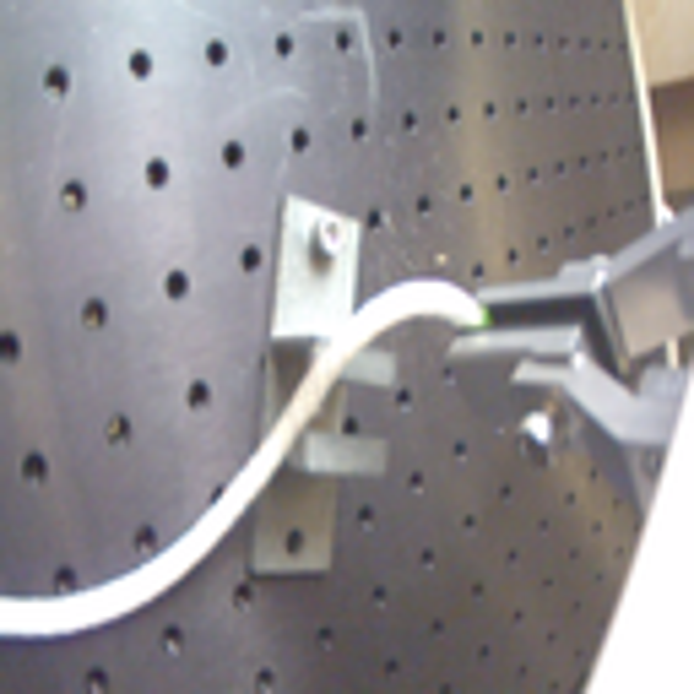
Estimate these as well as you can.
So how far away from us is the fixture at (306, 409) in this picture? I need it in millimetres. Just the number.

152

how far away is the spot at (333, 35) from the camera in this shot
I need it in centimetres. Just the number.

19.0

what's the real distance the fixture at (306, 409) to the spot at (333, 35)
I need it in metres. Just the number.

0.103

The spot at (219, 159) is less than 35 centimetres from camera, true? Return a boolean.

True

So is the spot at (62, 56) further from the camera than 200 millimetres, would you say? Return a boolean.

False

